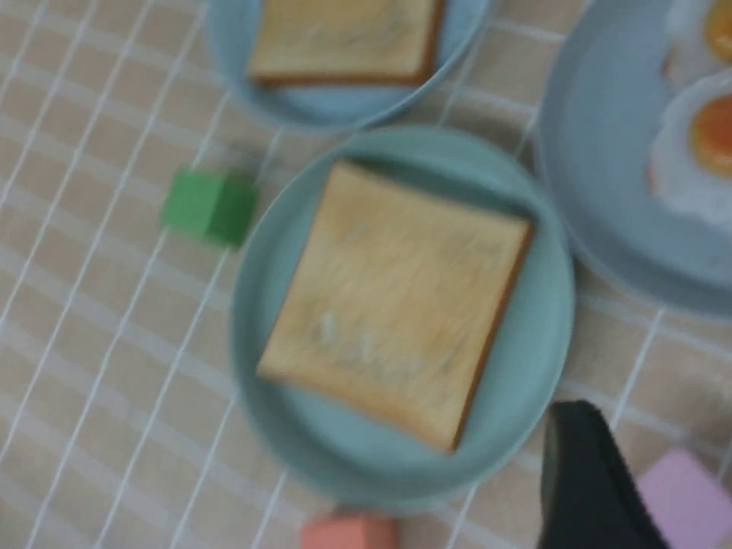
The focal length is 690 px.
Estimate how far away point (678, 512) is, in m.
0.272
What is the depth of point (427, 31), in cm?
36.9
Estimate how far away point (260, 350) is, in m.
0.387
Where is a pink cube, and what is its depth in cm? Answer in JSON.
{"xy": [696, 513], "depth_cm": 26.9}
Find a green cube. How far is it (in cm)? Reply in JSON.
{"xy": [211, 200], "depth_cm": 38.4}
